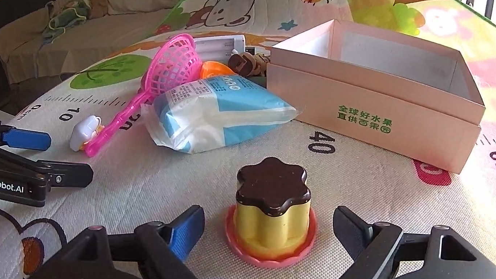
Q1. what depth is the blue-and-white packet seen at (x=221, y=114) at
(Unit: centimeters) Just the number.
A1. 21.0

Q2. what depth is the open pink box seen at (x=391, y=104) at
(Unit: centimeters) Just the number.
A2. 20.2

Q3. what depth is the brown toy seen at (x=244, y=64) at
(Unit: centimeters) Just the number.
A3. 29.2

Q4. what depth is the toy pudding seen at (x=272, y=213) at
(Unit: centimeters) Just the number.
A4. 11.2

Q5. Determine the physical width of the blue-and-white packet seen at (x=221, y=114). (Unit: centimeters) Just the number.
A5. 5.9

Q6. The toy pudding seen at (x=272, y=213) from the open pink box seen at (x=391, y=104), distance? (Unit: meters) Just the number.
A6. 0.147

